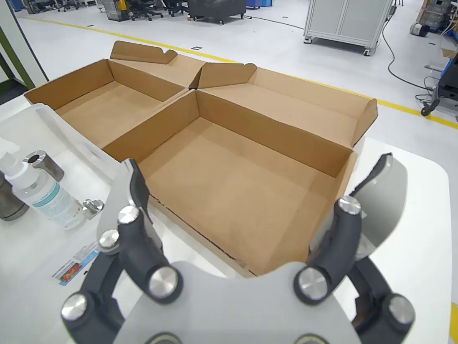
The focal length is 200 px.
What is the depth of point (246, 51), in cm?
255.5
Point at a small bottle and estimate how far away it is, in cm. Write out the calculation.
Position in the image: (34, 186)
Opposite edges: (27, 204), (49, 175)
Span in pixels = √((49 - 27)² + (204 - 175)²) = 36 px
Physical span ≈ 4.2 cm
Distance from the camera = focal length × physical span / span in pixels = 200 × 4.2 / 36 = 23.3 cm
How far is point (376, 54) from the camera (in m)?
2.644
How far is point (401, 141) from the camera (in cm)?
139.6
